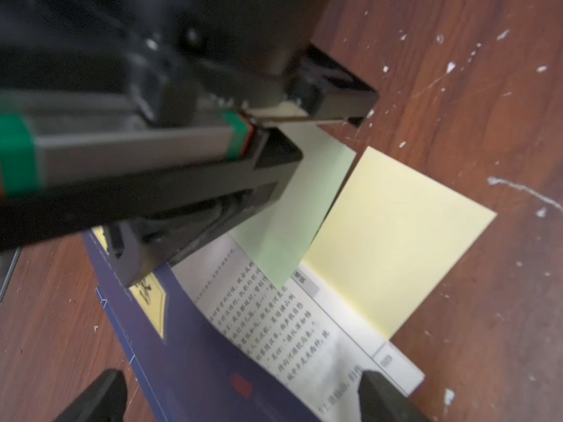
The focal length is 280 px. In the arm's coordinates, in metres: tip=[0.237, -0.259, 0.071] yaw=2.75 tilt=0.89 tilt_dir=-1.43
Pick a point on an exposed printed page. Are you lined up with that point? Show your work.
Exposed printed page: at (275, 317)
Where the gripper would land, going straight down: (303, 338)
Gap right in the image: about -0.015 m
Gap up in the image: about 0.009 m
Image right, in the arm's axes = (cos(yaw), sin(yaw)) = (cos(2.75), sin(2.75)) = (-0.924, 0.382)
Image up, in the arm's axes = (-sin(yaw), cos(yaw)) = (-0.382, -0.924)
Move = gap right * image right + gap up * image up = -0.015 * (-0.924, 0.382) + 0.009 * (-0.382, -0.924) = (0.010, -0.014) m
New position = tip + move = (0.237, -0.259) + (0.010, -0.014) = (0.247, -0.273) m
Distance to move = sqrt(0.010^2 + (-0.014)^2) = 0.017 m
Lined up (within 0.02 m)? 0.017 < 0.02, so yes
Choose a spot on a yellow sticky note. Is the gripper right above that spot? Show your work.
Yellow sticky note: at (393, 240)
Where the gripper would land, going straight down: (303, 338)
Gap right in the image: about 0.047 m
Gap up in the image: about 0.043 m
Image right, in the arm's axes = (cos(yaw), sin(yaw)) = (cos(2.75), sin(2.75)) = (-0.924, 0.382)
Image up, in the arm's axes = (-sin(yaw), cos(yaw)) = (-0.382, -0.924)
Move = gap right * image right + gap up * image up = 0.047 * (-0.924, 0.382) + 0.043 * (-0.382, -0.924) = (-0.060, -0.022) m
New position = tip + move = (0.237, -0.259) + (-0.060, -0.022) = (0.177, -0.281) m
Distance to move = sqrt((-0.060)^2 + (-0.022)^2) = 0.064 m
Lined up (within 0.02 m)? 0.064 >= 0.02, so no
